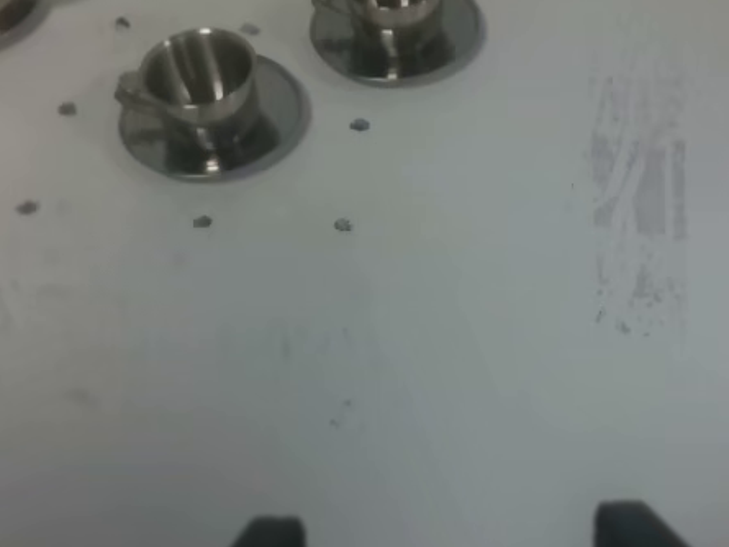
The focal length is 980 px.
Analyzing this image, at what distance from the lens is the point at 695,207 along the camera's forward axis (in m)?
0.47

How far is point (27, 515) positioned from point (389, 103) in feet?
0.91

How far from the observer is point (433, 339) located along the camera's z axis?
1.435ft

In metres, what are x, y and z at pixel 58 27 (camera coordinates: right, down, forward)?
(-0.182, -0.147, 0.607)

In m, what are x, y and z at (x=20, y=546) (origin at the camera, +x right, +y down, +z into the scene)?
(-0.135, 0.107, 0.393)

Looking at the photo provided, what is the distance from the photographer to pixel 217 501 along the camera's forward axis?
39.7cm

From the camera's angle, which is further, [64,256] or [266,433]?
[64,256]

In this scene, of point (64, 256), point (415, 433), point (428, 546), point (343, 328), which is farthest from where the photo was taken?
point (64, 256)

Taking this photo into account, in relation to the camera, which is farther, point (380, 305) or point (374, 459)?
point (380, 305)

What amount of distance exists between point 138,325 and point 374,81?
191mm

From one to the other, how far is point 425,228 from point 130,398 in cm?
15.9

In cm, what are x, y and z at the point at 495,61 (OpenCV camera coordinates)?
(7.3, -11.8, 55.4)

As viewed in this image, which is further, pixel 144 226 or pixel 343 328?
pixel 144 226

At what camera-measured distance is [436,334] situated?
439mm

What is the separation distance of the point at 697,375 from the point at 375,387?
0.14 metres

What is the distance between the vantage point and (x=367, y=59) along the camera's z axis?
550mm

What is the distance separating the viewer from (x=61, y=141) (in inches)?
21.32

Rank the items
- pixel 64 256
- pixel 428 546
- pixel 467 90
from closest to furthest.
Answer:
pixel 428 546 < pixel 64 256 < pixel 467 90

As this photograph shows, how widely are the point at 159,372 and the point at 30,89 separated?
22.0 centimetres

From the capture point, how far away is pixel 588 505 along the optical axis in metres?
0.38

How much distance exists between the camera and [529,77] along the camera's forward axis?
0.54 metres

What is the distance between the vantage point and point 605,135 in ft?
1.67

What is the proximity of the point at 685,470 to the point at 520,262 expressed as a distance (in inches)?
4.90
